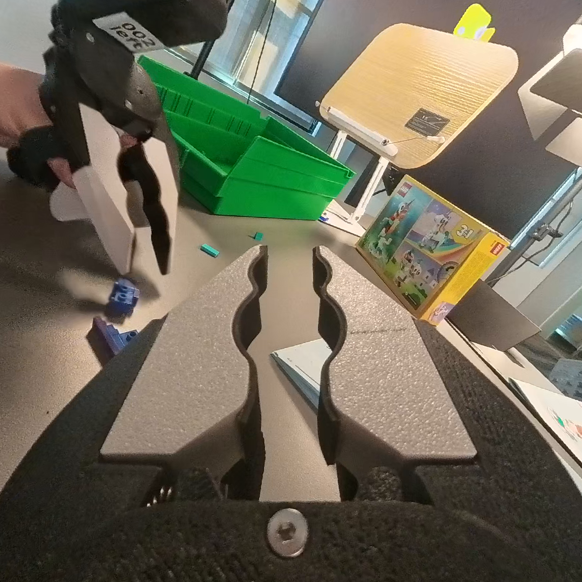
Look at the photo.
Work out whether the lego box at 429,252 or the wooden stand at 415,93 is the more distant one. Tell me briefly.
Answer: Farther: the wooden stand
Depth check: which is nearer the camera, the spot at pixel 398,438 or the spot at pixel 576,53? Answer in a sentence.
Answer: Pretty sure it's the spot at pixel 398,438.
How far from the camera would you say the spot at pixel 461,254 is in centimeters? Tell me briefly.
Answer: 44.3 cm.
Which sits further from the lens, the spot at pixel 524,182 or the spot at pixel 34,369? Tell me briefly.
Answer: Farther: the spot at pixel 524,182
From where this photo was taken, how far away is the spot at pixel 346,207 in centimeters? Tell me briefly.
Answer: 87.8 cm, roughly.
